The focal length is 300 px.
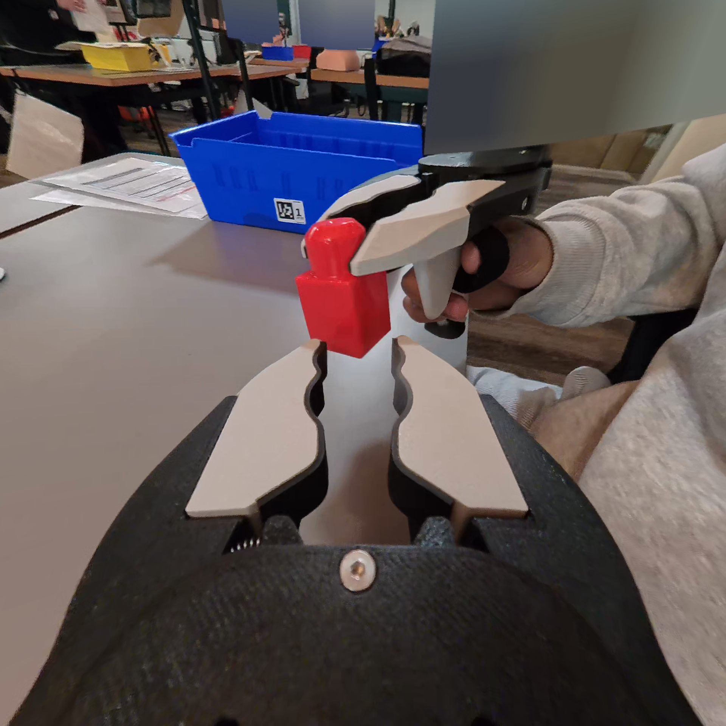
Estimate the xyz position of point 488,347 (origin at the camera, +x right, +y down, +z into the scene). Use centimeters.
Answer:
(54.9, -6.7, 133.1)

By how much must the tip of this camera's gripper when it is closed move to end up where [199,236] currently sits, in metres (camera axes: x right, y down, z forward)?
(-0.217, -0.160, 0.263)

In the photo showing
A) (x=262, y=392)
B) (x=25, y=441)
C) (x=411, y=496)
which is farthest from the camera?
(x=25, y=441)

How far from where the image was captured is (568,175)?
10.542ft

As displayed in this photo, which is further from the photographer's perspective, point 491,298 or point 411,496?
point 491,298

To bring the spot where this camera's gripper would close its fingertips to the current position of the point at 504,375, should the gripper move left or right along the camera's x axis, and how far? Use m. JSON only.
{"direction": "right", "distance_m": 0.176}

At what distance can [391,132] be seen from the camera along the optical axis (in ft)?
1.552

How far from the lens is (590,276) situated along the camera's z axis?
0.771 feet

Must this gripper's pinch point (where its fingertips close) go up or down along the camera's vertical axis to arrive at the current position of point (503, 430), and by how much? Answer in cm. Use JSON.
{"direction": "down", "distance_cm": 2.7}

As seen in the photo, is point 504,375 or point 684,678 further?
point 504,375

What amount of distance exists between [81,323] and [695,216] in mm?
531

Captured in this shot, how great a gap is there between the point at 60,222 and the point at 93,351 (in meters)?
0.312

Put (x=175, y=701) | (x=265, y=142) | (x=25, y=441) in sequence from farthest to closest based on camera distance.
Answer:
(x=265, y=142) → (x=25, y=441) → (x=175, y=701)

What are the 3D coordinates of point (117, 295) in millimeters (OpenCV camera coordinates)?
(-253, -70, 313)

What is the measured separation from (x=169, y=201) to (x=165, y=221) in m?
0.079

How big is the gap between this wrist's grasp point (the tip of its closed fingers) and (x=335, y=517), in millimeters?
104

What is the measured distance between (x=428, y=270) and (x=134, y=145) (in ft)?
15.456

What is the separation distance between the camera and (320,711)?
0.037 metres

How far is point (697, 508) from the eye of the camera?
0.482 feet

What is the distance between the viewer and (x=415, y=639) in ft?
0.140

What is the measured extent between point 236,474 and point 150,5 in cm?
127.0

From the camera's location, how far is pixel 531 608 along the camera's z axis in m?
0.046

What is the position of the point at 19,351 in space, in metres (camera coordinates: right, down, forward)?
(-0.286, -0.009, 0.254)

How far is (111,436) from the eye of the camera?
0.673 ft

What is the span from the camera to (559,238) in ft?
0.718

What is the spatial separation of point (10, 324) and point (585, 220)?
1.636 feet

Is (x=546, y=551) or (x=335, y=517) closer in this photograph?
(x=546, y=551)
